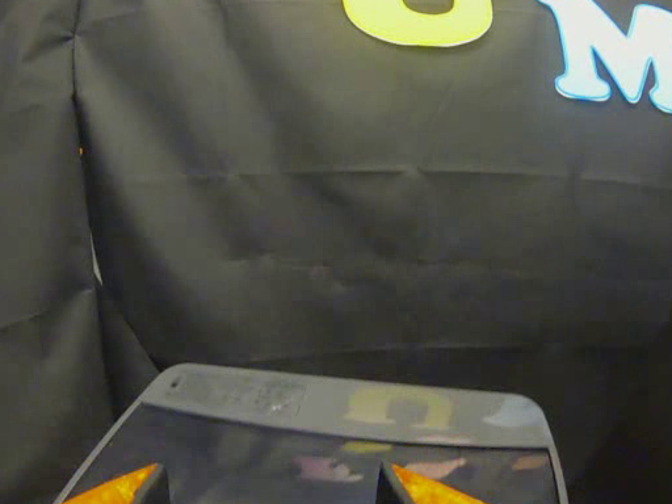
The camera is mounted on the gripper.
(1) Estimate depth: the point at (57, 143).
Solution: 0.601 meters, roughly.
(2) Estimate depth: the point at (424, 336).
Solution: 0.833 meters, roughly.
(3) Estimate depth: the point at (424, 11).
Solution: 0.678 meters, roughly.
(4) Estimate depth: the point at (232, 201).
Solution: 0.749 meters, roughly.
(5) Estimate depth: the point at (95, 134).
Solution: 0.643 meters, roughly.
(6) Estimate depth: the point at (541, 221).
Solution: 0.762 meters, roughly.
